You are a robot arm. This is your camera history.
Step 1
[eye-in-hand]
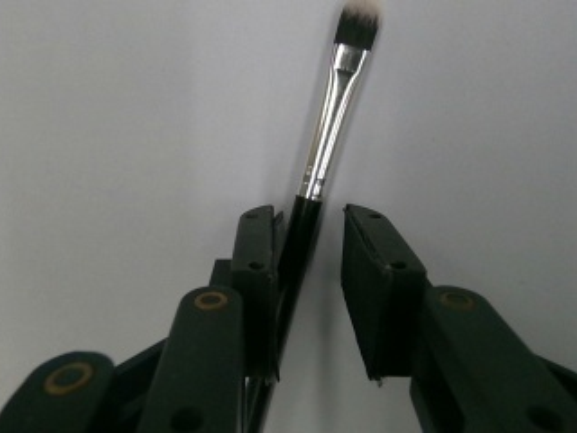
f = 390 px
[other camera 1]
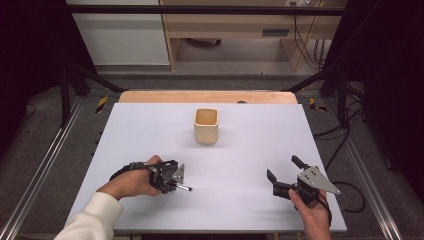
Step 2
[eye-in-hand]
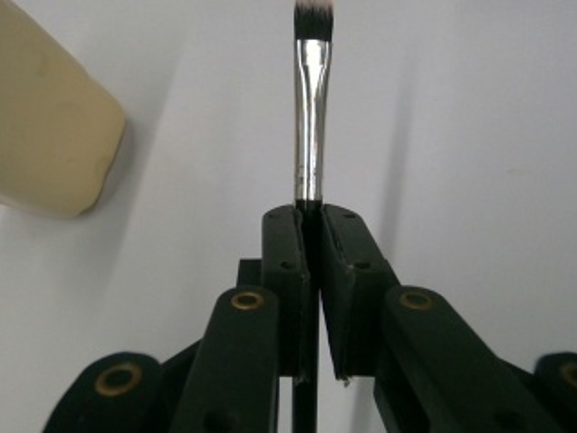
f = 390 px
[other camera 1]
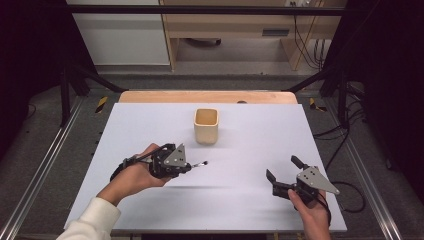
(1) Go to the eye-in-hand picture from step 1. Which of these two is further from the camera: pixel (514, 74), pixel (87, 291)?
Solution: Pixel (87, 291) is the farther one.
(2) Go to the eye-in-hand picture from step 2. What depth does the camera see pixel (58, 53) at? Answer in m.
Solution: Around 0.19 metres.
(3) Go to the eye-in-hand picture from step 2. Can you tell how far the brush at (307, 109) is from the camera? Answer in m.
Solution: That's 0.10 metres.
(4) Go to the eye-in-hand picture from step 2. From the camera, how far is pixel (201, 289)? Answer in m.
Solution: Maybe 0.21 metres.
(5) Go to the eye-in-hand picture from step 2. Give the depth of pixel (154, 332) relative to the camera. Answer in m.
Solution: That's 0.21 metres.
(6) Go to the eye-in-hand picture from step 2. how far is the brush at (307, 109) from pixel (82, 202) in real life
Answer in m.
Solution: Looks like 0.18 metres.
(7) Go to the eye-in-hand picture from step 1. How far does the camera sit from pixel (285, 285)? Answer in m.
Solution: I'd say 0.11 metres.
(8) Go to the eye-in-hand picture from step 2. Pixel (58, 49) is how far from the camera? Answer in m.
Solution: That's 0.19 metres.
